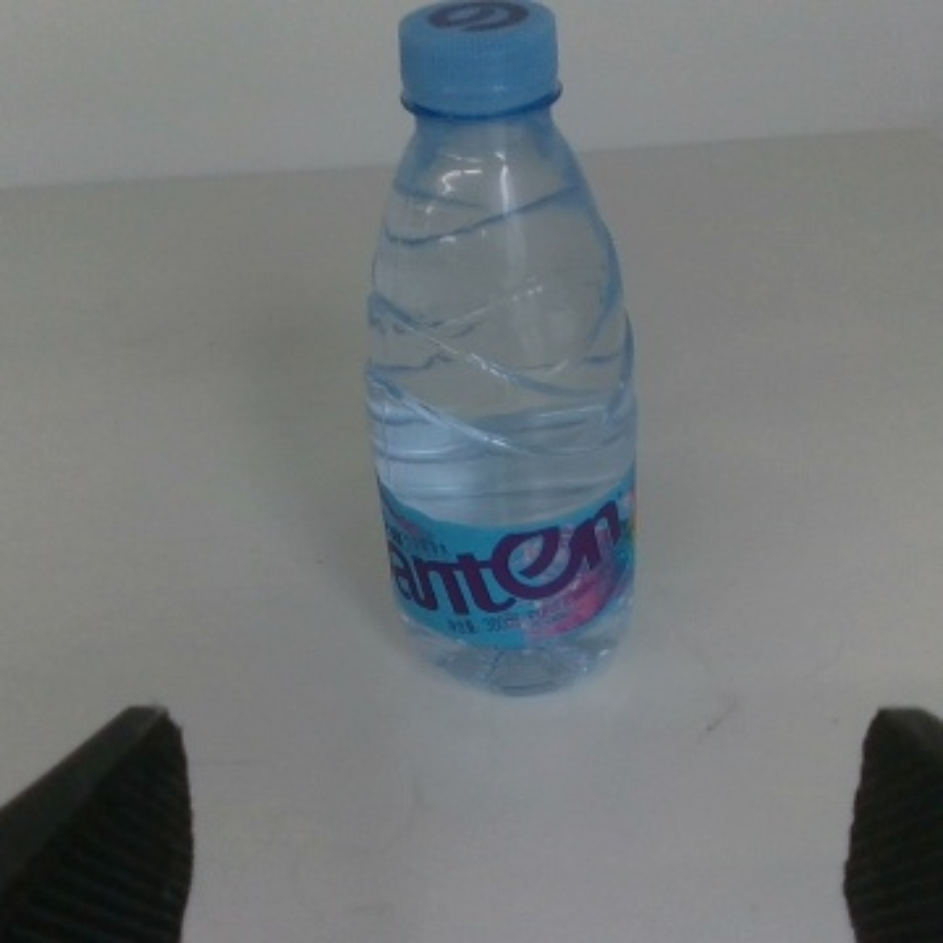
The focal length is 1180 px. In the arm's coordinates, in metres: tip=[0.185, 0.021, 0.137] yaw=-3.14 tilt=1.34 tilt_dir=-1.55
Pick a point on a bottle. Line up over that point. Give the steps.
Bottle: at (499, 323)
Going straight down, the gripper lands: below the picture
Offset right in the picture ≈ -0.001 m
Offset up in the picture ≈ 0.147 m
Picture right, in the arm's axes = (cos(yaw), sin(yaw)) = (cos(-3.14), sin(-3.14)) = (-1.000, -0.002)
Picture up, in the arm's axes = (-sin(yaw), cos(yaw)) = (0.002, -1.000)
Move = offset right * picture right + offset up * picture up = -0.001 * (-1.000, -0.002) + 0.147 * (0.002, -1.000) = (0.001, -0.147) m
New position = tip + move = (0.185, 0.021) + (0.001, -0.147) = (0.186, -0.126) m
Distance to move = sqrt(0.001^2 + (-0.147)^2) = 0.147 m
Lined up before the move (within 0.02 m)? 0.147 >= 0.02, so no
